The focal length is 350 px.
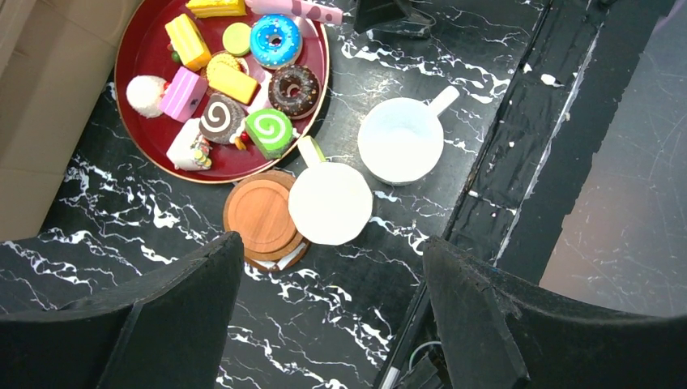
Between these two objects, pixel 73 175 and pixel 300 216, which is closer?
pixel 300 216

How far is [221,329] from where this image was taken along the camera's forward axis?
0.123 metres

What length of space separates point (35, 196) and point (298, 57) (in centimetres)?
40.6

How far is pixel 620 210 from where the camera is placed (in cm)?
41.0

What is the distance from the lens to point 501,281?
0.092 meters

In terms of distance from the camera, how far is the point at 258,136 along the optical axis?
0.421 metres

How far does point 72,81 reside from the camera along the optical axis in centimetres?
44.8

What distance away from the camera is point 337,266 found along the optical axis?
1.491 feet

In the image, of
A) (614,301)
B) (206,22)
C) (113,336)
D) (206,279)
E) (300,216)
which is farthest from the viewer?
(206,22)

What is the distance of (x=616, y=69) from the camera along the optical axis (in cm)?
41.5

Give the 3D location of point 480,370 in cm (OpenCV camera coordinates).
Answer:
(3.7, 4.5, 9.0)

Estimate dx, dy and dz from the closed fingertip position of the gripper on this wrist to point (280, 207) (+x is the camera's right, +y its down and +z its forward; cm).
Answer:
(-6.6, -0.6, 27.5)

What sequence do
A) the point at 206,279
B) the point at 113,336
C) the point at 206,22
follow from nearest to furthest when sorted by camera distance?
the point at 113,336 → the point at 206,279 → the point at 206,22

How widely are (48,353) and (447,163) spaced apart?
1.423 feet

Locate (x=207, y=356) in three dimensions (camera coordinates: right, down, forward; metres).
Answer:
(-0.041, 0.050, 0.109)

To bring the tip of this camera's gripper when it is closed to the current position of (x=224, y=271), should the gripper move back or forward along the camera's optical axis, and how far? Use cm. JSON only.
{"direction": "back", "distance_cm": 2.5}

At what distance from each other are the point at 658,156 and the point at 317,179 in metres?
0.403

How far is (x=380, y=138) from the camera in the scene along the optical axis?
37.0 cm

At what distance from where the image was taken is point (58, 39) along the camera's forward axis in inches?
16.02

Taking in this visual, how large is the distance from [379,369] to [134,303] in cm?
42.9

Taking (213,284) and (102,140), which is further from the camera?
(102,140)

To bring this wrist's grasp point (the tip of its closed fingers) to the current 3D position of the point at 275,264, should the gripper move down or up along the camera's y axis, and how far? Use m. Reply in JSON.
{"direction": "down", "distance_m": 0.068}

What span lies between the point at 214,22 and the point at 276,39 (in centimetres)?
10.1

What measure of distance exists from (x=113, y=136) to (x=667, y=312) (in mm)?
748

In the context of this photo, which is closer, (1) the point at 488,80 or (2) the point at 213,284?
(2) the point at 213,284

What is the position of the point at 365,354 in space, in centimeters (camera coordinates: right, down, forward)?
(3.7, 20.0, 44.6)

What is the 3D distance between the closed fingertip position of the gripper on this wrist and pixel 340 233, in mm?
192
